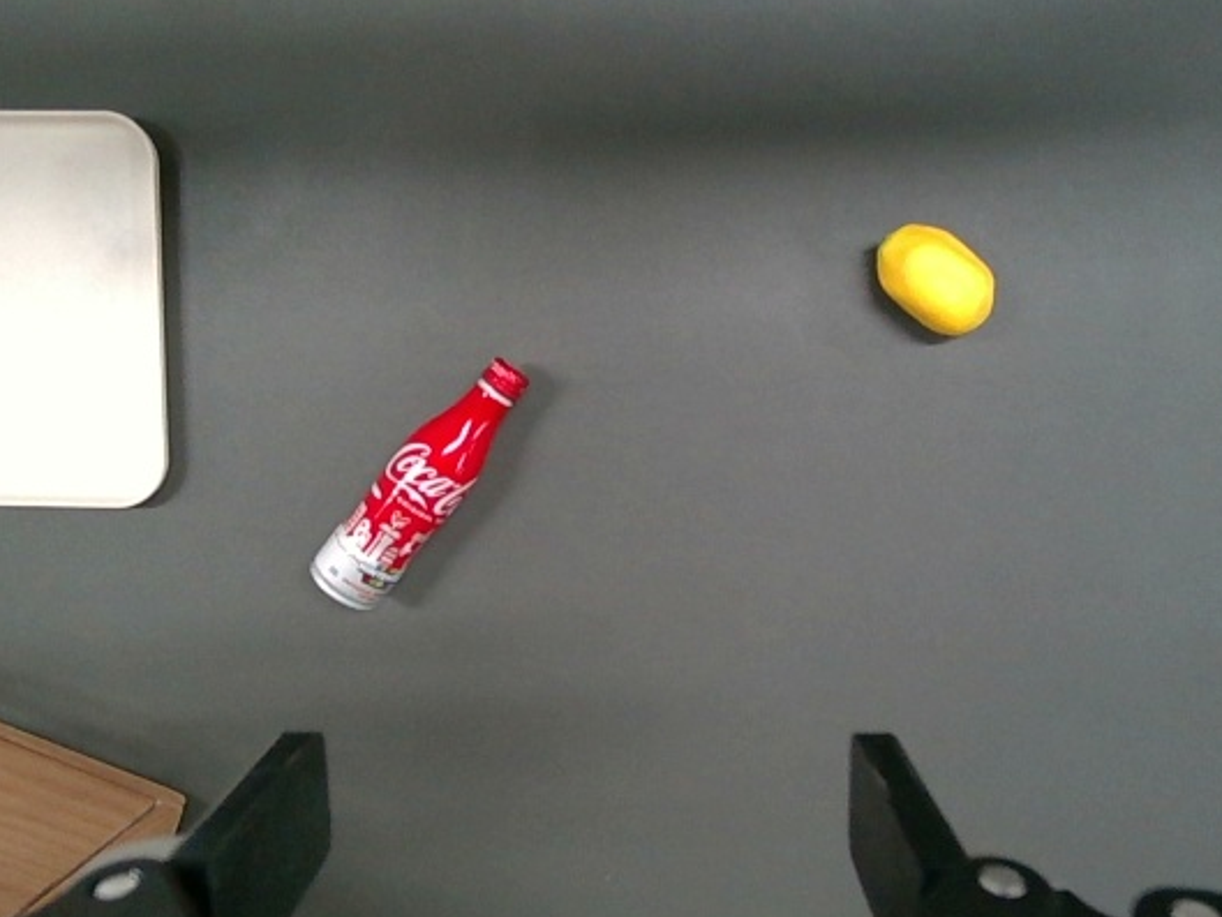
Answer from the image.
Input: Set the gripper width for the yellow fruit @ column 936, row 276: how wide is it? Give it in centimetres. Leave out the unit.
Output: 8.0
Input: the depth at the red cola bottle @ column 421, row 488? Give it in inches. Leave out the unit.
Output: 21.9
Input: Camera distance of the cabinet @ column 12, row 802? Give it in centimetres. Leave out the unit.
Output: 56.6
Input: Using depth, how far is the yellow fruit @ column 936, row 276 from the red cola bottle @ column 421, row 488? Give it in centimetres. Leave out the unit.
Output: 34.5
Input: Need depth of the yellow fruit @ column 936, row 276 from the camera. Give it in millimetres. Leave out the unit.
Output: 545
